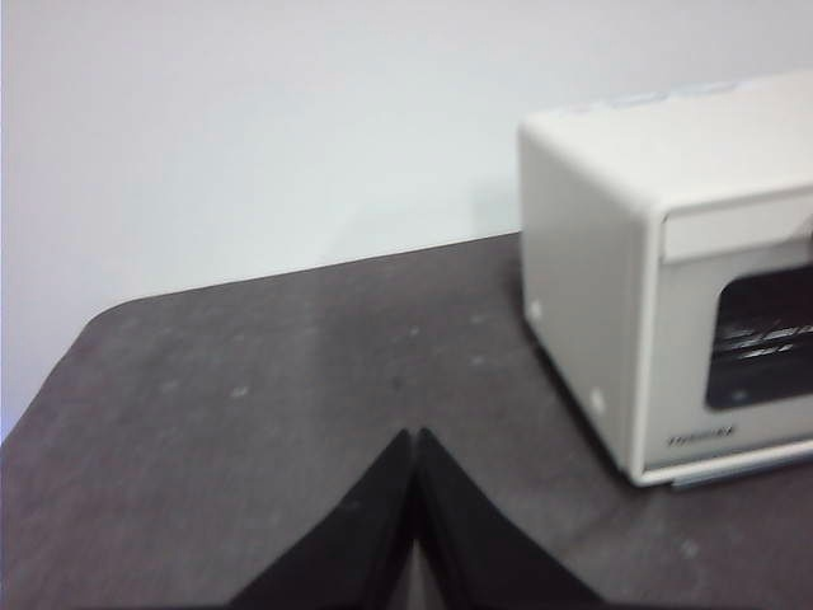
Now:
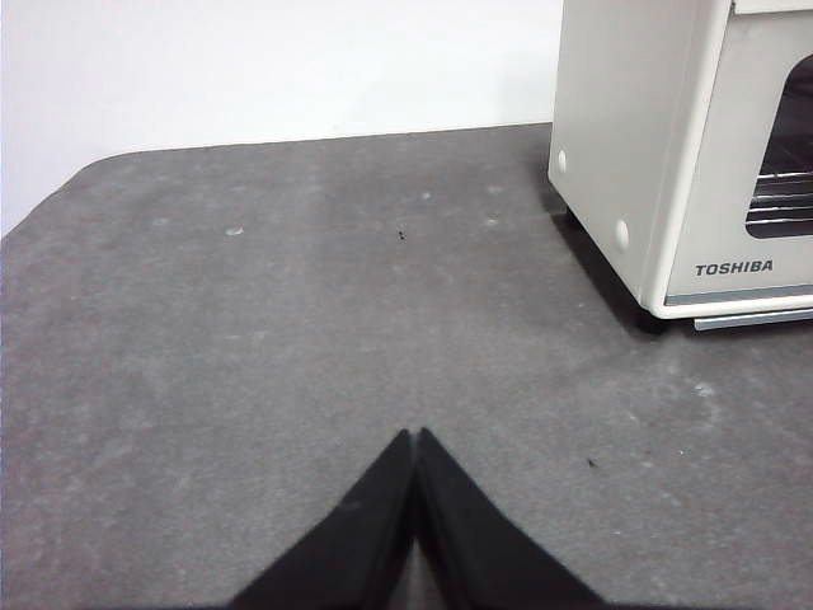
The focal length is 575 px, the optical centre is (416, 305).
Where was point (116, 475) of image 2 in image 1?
out of view
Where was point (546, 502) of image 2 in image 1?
out of view
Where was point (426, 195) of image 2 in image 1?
[414, 331]
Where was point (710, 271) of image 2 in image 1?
[679, 442]
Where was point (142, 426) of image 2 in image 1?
out of view
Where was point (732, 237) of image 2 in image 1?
[693, 414]
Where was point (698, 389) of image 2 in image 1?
[684, 550]
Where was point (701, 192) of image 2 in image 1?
[661, 385]
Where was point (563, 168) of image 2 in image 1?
[539, 318]
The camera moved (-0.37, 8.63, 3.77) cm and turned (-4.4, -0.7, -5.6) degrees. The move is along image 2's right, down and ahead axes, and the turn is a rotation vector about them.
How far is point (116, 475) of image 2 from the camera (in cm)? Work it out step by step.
Match in image 1: out of view, so can't triangulate
Depth ≈ 27.4 cm
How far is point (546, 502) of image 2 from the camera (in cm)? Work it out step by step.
Match in image 1: out of view, so can't triangulate
Depth ≈ 25.1 cm
